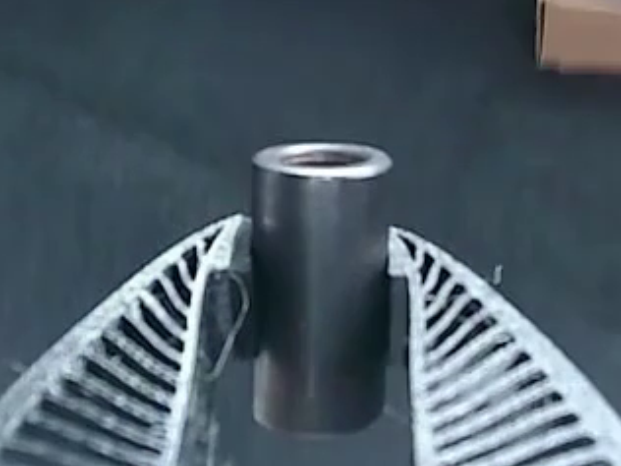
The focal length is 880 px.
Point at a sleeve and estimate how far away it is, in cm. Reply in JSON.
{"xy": [321, 321], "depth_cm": 12.0}
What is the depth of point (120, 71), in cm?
42.3
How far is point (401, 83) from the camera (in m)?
0.404
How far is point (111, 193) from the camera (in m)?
0.377
